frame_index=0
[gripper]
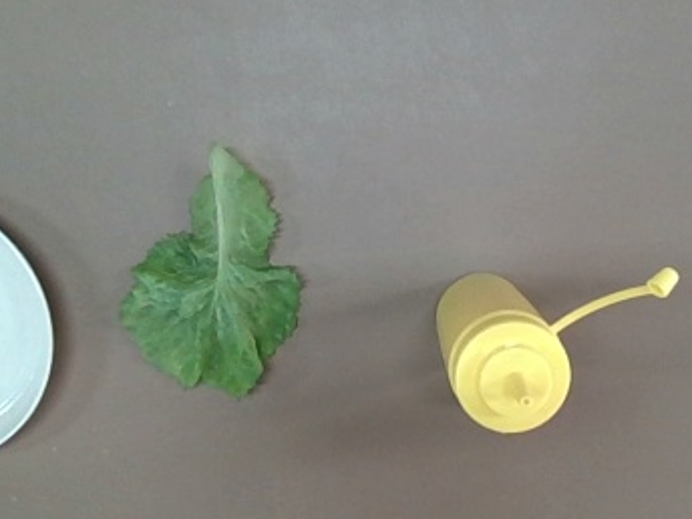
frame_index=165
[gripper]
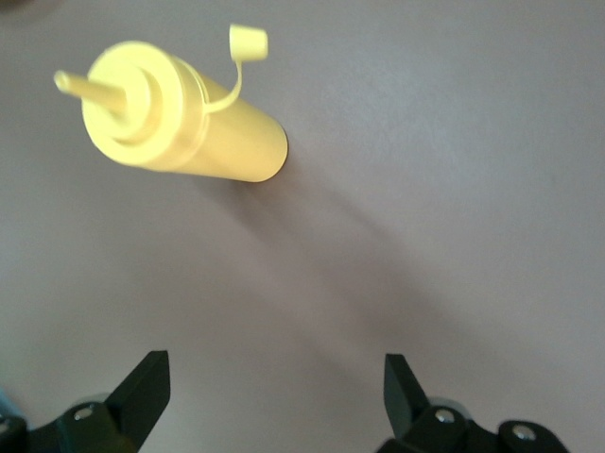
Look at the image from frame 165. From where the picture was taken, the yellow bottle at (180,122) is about 7.1 in away.
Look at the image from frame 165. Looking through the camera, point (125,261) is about 15.3 in away.
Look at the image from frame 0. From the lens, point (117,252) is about 22.6 in away.
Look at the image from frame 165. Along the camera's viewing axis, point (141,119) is 6.8 in out.
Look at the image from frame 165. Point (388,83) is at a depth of 12.0 in.
